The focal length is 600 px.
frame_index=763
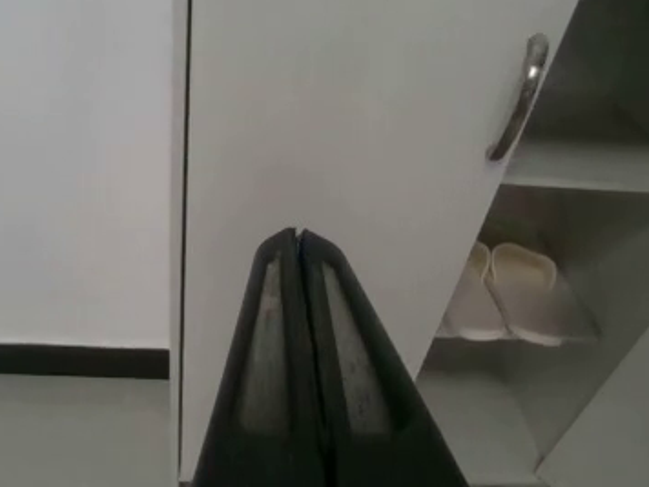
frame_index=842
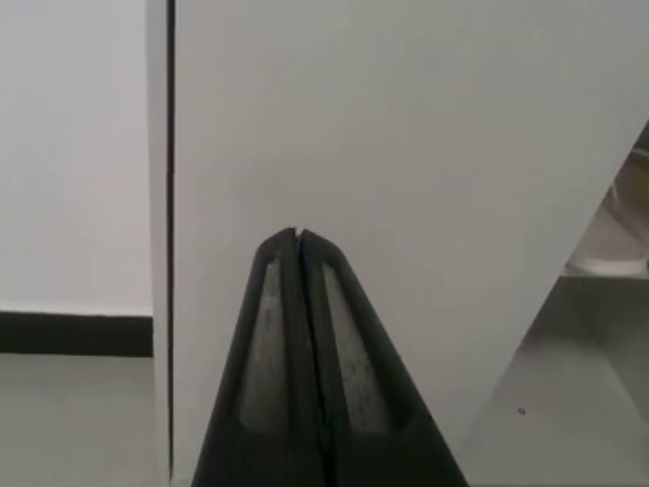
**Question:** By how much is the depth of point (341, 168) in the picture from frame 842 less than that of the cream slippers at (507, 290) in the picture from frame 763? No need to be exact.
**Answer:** 0.45 m

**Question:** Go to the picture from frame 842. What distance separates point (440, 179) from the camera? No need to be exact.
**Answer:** 0.31 m

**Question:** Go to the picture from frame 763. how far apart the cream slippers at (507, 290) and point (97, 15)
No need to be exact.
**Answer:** 0.56 m

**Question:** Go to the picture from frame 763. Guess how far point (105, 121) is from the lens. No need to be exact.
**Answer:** 0.68 m

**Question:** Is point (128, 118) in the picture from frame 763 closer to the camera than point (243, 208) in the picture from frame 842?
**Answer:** no

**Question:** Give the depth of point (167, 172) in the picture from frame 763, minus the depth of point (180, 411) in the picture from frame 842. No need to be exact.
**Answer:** 0.33 m

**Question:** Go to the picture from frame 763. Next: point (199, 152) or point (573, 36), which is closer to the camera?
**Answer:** point (199, 152)

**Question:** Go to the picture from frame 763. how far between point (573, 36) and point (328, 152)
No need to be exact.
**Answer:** 0.42 m

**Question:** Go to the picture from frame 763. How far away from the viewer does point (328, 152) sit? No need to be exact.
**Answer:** 0.43 m

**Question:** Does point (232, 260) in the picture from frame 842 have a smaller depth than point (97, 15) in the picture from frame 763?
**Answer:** yes

